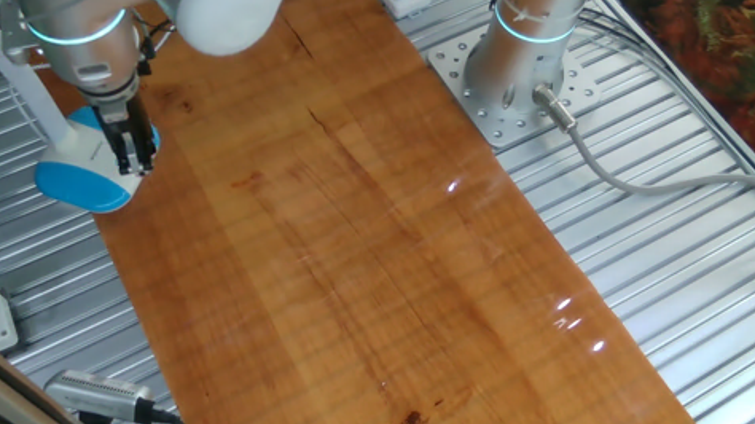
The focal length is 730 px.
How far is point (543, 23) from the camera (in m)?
1.045
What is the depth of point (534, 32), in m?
1.065
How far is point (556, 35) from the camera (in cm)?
107.3
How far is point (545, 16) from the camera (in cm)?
103.4
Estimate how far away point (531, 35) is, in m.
1.072
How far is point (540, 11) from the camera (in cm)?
102.9
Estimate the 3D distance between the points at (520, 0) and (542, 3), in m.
0.033
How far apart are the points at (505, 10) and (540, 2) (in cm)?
6.7
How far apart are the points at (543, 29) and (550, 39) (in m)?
0.027
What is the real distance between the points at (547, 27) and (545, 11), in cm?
3.3
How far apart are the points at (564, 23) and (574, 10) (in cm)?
2.3
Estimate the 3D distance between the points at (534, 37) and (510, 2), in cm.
6.4
